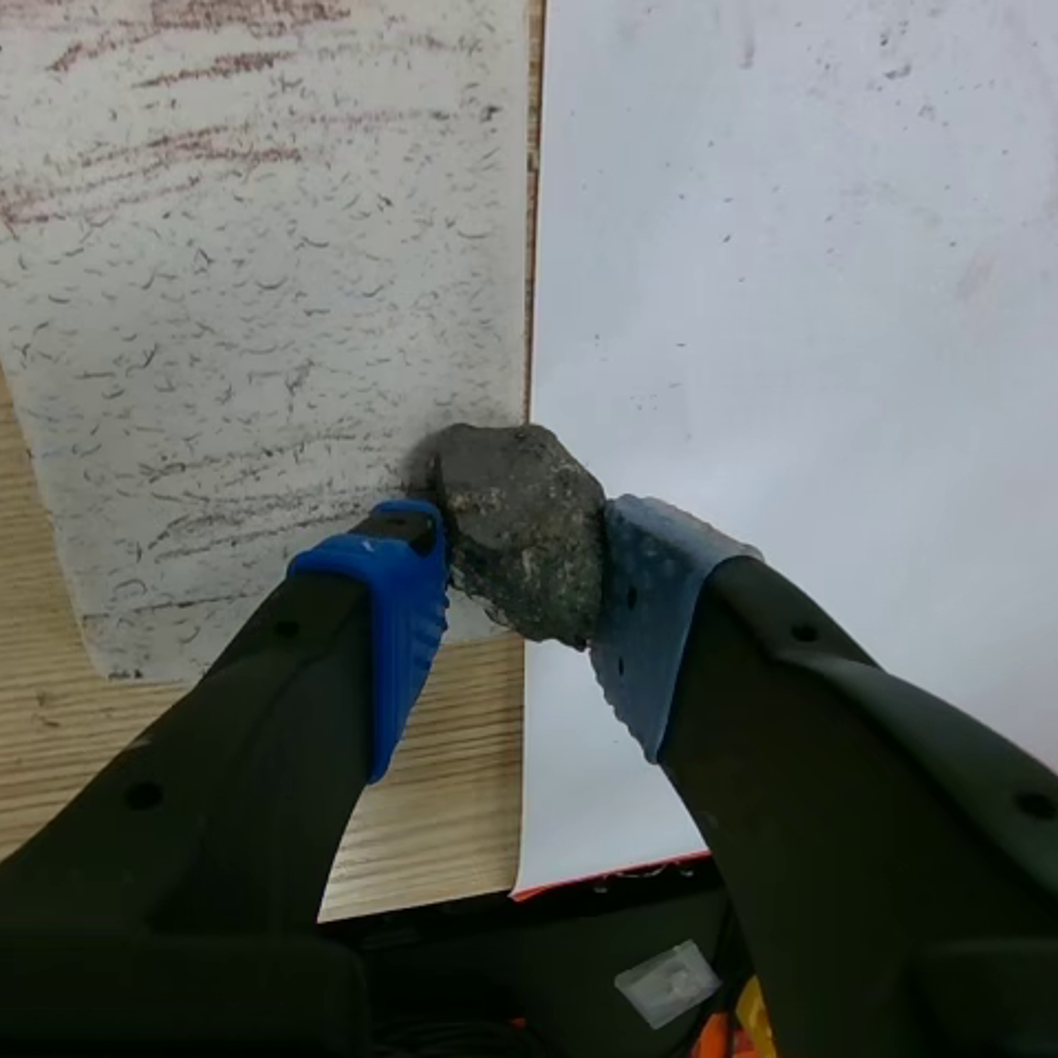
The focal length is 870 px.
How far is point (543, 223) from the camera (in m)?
0.109
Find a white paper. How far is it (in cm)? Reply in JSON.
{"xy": [840, 274], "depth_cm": 12.1}
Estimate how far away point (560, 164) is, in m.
0.106
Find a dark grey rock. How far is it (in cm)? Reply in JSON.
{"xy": [521, 505], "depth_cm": 12.0}
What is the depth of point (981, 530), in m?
0.151
